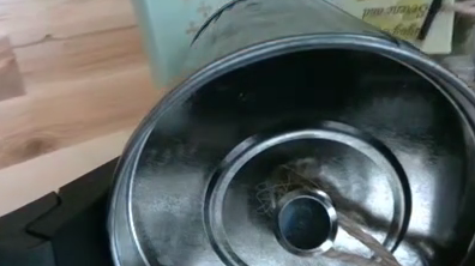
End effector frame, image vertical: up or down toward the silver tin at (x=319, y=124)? up
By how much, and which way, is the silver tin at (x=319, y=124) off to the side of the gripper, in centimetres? right by 0.2cm
